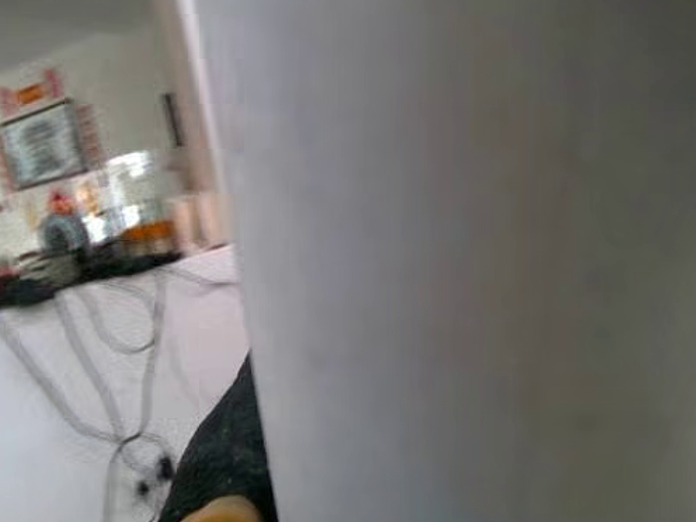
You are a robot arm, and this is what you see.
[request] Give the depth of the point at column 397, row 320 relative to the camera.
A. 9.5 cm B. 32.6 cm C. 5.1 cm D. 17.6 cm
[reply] C
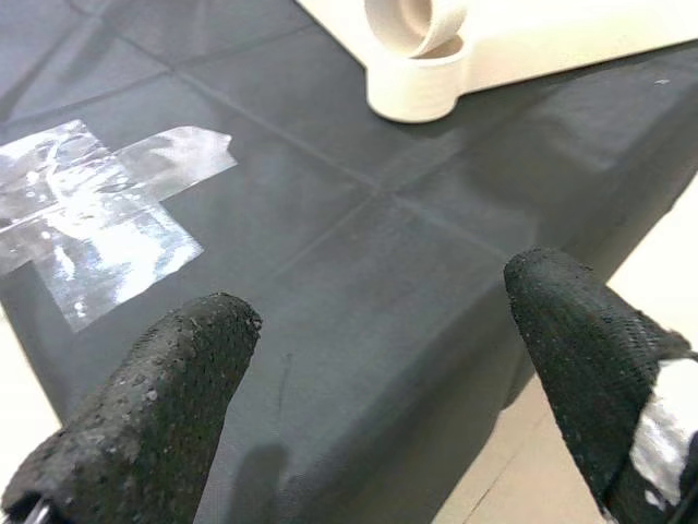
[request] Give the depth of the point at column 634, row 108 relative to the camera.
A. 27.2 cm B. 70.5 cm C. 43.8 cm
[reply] A
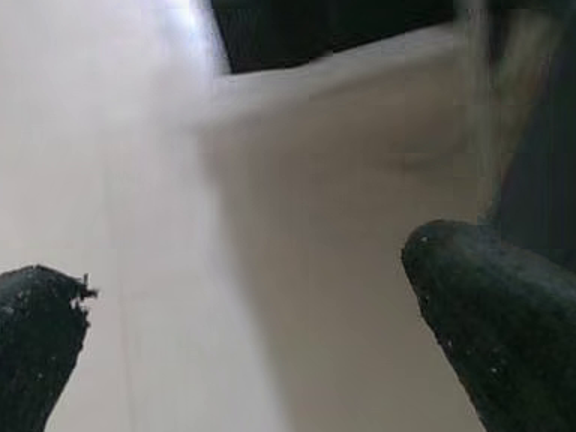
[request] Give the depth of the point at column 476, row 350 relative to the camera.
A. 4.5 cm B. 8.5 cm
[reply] B
